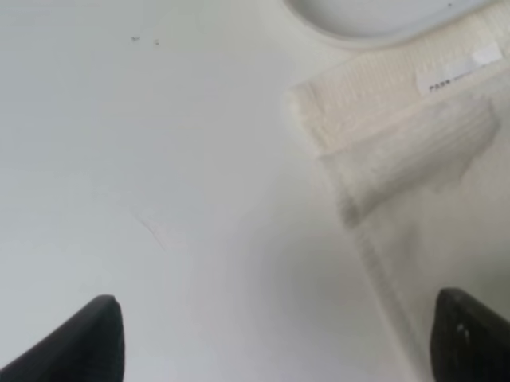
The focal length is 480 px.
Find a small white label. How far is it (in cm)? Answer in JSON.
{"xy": [431, 81], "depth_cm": 16.8}
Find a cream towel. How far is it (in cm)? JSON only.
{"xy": [417, 163], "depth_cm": 16.4}
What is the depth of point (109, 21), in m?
0.192
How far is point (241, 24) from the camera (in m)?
0.183
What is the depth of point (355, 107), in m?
0.171
